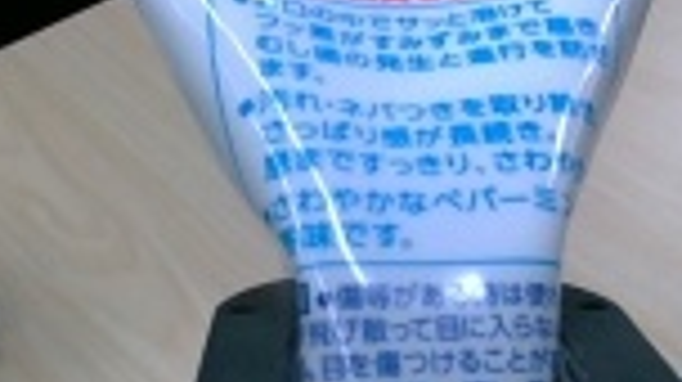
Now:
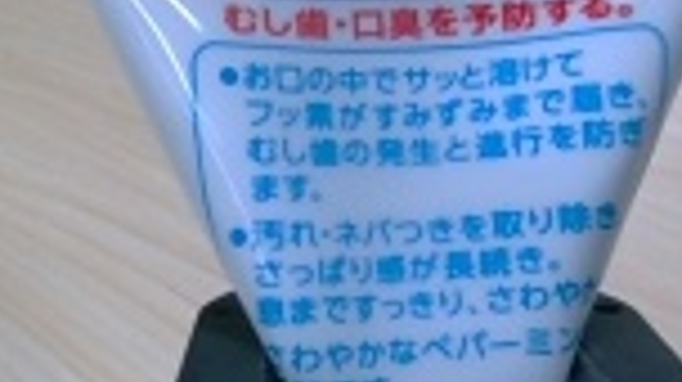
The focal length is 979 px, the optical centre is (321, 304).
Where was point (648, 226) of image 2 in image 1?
out of view
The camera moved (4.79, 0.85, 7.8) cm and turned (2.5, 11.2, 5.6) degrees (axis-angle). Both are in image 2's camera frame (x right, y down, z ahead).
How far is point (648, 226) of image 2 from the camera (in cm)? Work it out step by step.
Same point in image 1: out of view, so can't triangulate
Depth by eye ≈ 30.2 cm
